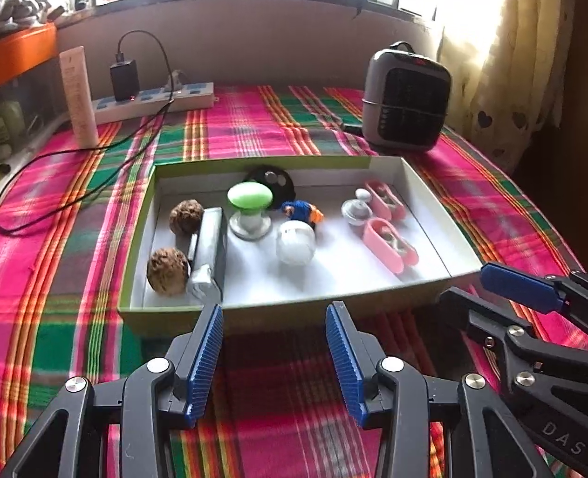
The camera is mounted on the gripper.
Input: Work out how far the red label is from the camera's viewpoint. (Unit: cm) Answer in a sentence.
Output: No red label in view, so I can't say.
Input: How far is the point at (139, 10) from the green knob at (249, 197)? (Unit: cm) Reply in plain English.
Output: Straight-line distance, the point at (139, 10) to the green knob at (249, 197): 53.0 centimetres.
